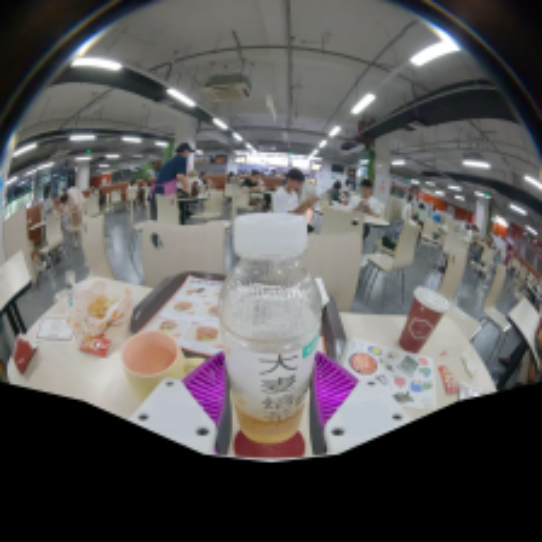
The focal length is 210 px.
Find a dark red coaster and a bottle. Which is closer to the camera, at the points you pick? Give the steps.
Dark red coaster: pixel (243, 446), depth ≈ 19.2 cm
Bottle: pixel (269, 313), depth ≈ 9.0 cm
Comparison: 9.0 < 19.2
Closer to the camera: bottle
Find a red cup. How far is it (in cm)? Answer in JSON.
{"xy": [427, 308], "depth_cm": 31.3}
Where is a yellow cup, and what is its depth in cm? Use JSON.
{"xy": [148, 359], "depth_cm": 24.1}
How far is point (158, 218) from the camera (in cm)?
201.3
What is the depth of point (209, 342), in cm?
36.0
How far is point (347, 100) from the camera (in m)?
3.719
